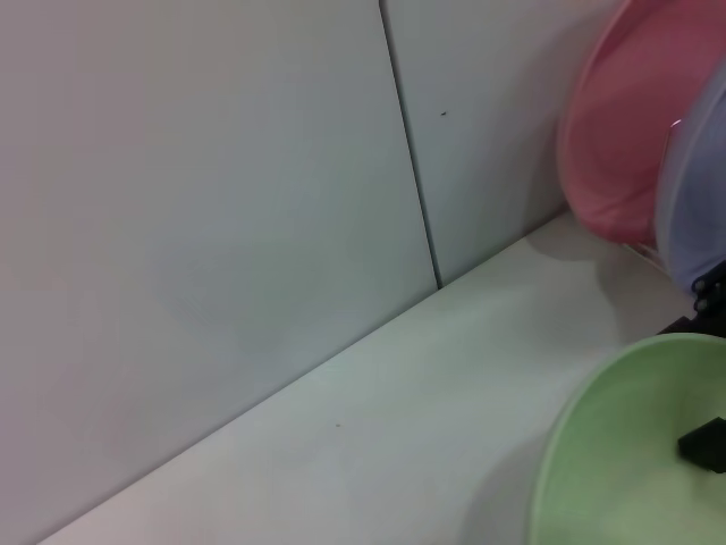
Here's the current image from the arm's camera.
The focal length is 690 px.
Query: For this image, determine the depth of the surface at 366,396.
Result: The surface at 366,396 is at a depth of 46.3 cm.
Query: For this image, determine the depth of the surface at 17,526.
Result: The surface at 17,526 is at a depth of 42.8 cm.
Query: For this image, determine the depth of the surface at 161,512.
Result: The surface at 161,512 is at a depth of 44.0 cm.
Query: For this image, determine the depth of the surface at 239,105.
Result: The surface at 239,105 is at a depth of 35.4 cm.
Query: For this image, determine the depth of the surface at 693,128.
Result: The surface at 693,128 is at a depth of 35.6 cm.
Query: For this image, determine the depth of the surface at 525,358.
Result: The surface at 525,358 is at a depth of 45.3 cm.
